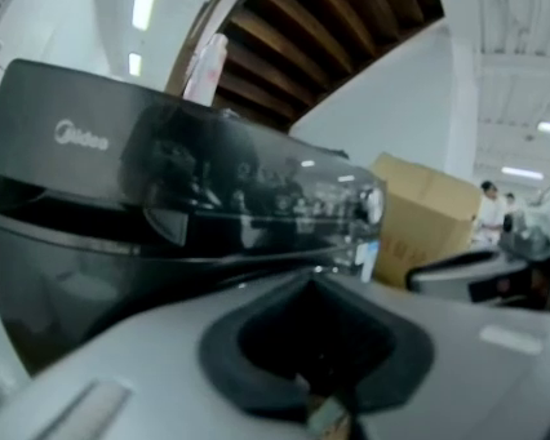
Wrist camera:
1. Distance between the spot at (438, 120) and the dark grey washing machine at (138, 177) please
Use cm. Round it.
173 centimeters
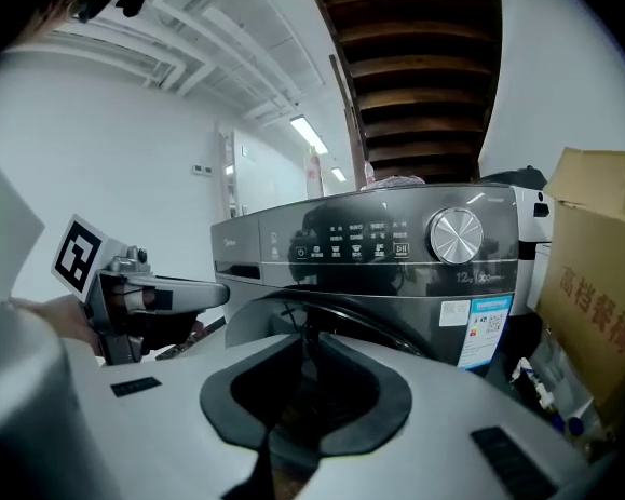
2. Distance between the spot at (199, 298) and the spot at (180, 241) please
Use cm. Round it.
134 centimeters
